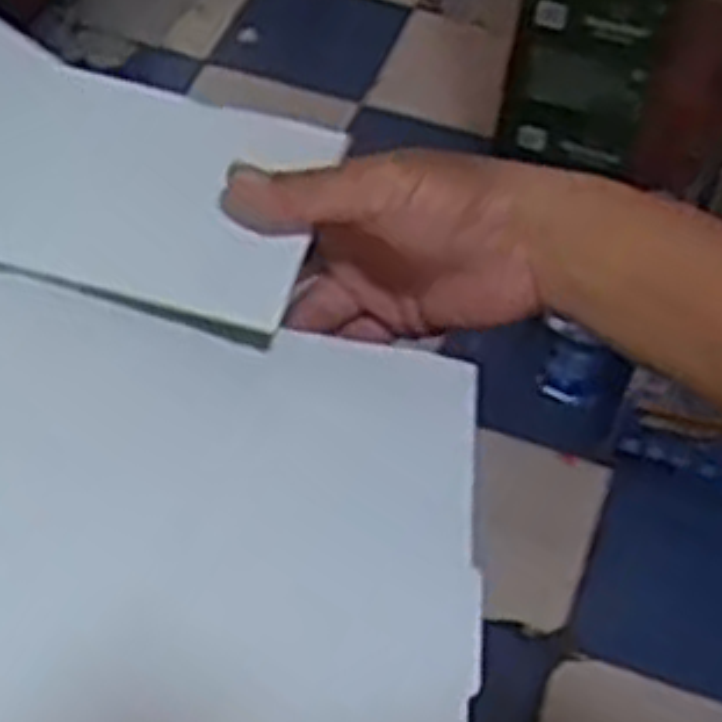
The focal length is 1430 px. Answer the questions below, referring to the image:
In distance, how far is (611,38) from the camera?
151.6 cm

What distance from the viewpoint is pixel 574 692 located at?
1512 millimetres

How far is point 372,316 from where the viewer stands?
0.582m

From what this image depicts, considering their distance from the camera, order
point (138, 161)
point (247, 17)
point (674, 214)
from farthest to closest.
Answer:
point (247, 17) > point (138, 161) > point (674, 214)

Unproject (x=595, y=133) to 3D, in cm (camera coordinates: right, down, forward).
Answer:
(26.7, -25.9, 161.8)

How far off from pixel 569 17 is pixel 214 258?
1.052 metres

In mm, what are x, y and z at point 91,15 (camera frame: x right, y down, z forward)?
(-406, -522, 2157)

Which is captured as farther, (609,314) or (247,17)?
(247,17)

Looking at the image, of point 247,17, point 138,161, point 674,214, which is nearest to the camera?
point 674,214

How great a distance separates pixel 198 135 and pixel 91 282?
77 millimetres

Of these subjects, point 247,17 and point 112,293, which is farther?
point 247,17

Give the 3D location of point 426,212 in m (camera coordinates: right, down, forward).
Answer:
(0.024, -0.054, 0.520)

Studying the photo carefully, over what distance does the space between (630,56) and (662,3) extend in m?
0.088

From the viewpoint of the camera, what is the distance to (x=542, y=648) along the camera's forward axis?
154.4 cm

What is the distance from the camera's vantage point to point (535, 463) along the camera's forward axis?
5.515ft

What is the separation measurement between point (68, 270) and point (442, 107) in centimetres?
175.9

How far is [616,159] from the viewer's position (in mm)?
1631

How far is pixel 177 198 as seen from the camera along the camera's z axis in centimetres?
55.9

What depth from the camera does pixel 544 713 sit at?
1482mm

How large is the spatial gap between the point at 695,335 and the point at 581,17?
3.494 feet

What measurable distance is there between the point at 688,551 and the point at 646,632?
11.8 centimetres

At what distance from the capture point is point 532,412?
1.672 meters
